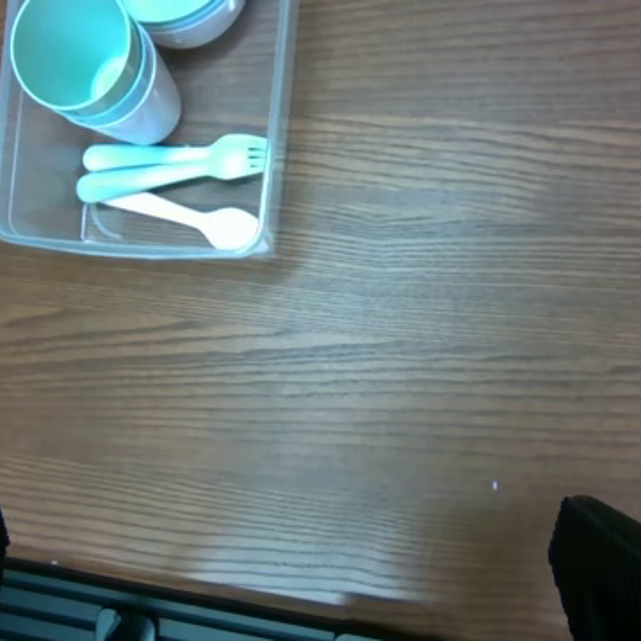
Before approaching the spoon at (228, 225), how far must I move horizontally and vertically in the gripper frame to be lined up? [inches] Left: 1.3 inches, then down: 1.7 inches.
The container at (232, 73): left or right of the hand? Left.
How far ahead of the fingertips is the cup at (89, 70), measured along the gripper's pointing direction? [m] 0.347 meters.
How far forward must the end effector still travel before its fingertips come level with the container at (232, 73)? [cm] 41.2 centimeters.
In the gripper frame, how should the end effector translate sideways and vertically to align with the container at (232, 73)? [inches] Left: 1.2 inches, then up: 2.3 inches.
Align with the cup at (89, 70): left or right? Left.
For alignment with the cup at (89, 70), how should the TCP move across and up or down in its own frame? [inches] Left: 4.8 inches, then up: 2.5 inches.
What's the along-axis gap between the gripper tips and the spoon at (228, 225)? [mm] 345 millimeters.
